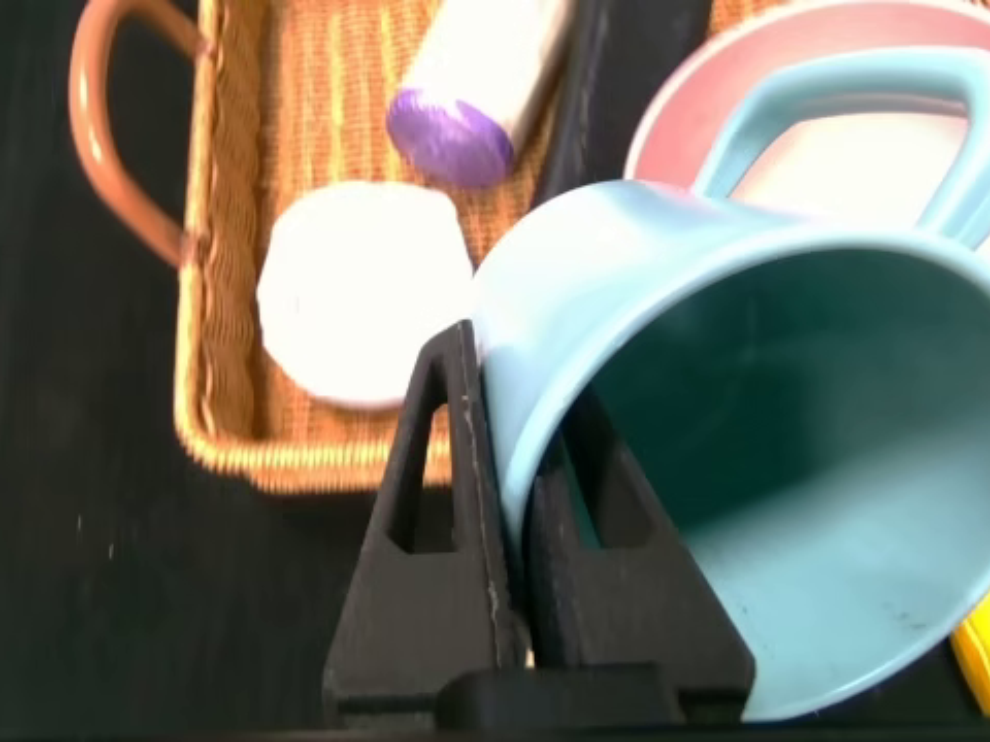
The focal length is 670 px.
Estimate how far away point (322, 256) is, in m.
0.313
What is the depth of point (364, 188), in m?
0.314
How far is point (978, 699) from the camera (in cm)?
25.9
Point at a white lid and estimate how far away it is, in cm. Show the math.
Position in the image: (361, 289)
Edge pixels: (345, 407), (380, 183)
Size in pixels = √((380 - 345)² + (407 - 183)²) = 227 px
True size ≈ 10.7 cm
Depth = focal length · true size / size in pixels = 670 · 10.7 / 227 = 31.6 cm
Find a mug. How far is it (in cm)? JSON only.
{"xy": [778, 431], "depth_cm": 14.0}
